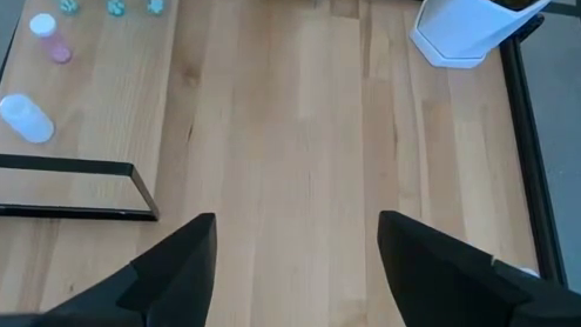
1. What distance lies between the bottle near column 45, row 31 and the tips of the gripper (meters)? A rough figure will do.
0.43
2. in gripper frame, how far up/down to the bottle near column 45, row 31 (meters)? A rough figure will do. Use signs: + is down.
-0.05
